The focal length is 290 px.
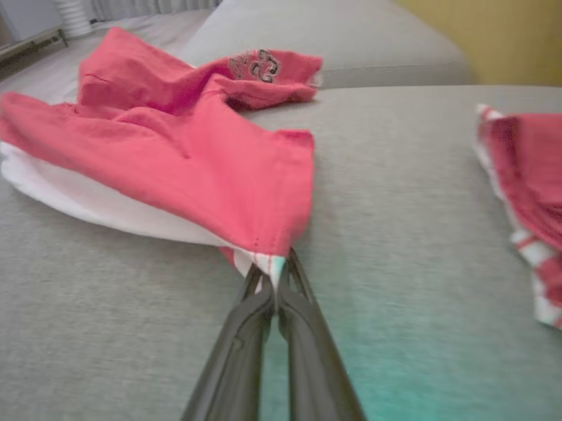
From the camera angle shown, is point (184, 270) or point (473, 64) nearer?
point (184, 270)

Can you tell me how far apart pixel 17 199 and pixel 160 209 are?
0.391 ft

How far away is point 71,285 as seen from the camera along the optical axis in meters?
0.132

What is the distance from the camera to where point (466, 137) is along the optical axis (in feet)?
0.700

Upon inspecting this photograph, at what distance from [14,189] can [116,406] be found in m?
0.185

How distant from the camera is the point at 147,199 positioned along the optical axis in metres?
0.144

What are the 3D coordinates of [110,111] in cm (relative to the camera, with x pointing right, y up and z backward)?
(-12.9, 7.5, -21.9)

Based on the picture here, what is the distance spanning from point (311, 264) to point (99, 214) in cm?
11.6

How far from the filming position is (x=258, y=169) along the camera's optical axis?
143mm

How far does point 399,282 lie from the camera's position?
0.411 ft

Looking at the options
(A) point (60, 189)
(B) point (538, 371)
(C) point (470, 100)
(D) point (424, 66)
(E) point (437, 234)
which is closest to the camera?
(B) point (538, 371)

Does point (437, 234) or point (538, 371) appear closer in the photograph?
point (538, 371)

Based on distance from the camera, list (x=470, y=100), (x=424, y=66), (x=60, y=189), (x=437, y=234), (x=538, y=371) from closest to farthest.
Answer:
(x=538, y=371) → (x=437, y=234) → (x=60, y=189) → (x=470, y=100) → (x=424, y=66)

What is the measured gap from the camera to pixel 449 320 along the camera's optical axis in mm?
112

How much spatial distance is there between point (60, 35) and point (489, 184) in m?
3.407

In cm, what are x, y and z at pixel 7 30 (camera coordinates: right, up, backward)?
(-189.4, 126.2, -193.2)

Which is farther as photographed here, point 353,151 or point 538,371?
point 353,151

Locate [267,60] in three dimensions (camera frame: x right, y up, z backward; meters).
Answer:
(-0.014, 0.148, -0.296)

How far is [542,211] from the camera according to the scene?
4.71 inches

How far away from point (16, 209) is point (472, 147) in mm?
307

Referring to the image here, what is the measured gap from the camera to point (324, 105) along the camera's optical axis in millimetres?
273

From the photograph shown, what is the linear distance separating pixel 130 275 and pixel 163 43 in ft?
8.274

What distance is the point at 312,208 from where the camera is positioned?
6.33 inches
